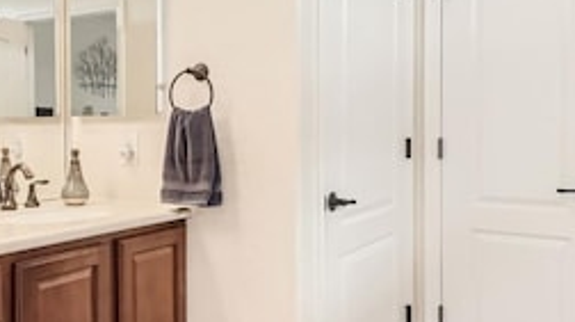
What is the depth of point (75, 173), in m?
2.41
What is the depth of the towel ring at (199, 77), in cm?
223.8
